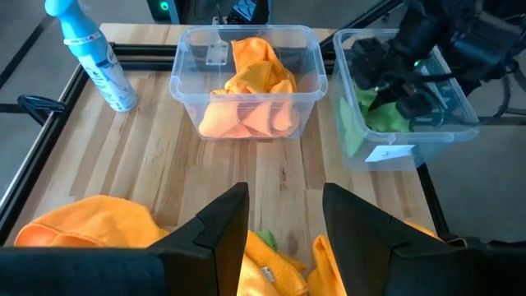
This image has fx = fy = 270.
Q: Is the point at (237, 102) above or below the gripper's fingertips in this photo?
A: above
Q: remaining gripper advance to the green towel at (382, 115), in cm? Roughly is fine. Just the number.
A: 35
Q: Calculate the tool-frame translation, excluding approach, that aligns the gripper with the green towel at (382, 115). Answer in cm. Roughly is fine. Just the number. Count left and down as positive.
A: (-19, 4)
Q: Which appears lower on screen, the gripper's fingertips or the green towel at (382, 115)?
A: the gripper's fingertips
